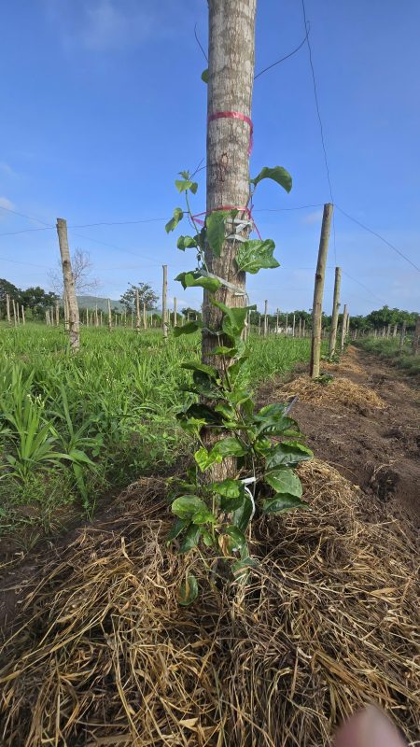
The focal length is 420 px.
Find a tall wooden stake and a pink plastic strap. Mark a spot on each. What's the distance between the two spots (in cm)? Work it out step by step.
Tall wooden stake: at (320, 292), depth: about 400.6 cm
Pink plastic strap: at (234, 117), depth: about 124.8 cm
Gap in the image plane: about 97.8 cm
Depth gap = 400.6 - 124.8 = 275.8 cm
Total distance = sqrt(gap in the image plane^2 + depth gap^2) = sqrt(97.8^2 + 275.8^2) = 292.6 cm
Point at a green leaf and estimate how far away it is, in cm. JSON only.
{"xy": [216, 231], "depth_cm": 119.0}
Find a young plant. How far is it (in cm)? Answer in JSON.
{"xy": [230, 413], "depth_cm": 125.3}
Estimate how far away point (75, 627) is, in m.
1.11
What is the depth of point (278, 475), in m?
1.28
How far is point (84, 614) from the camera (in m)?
1.12
